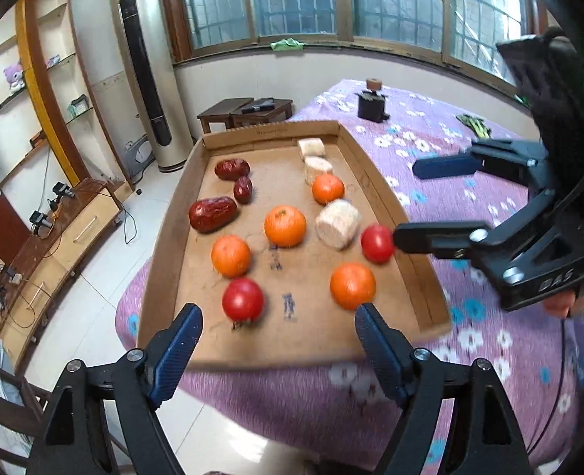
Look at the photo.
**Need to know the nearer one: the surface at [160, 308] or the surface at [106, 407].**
surface at [160, 308]

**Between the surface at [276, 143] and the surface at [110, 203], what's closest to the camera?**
surface at [276, 143]

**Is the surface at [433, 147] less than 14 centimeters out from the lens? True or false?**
False

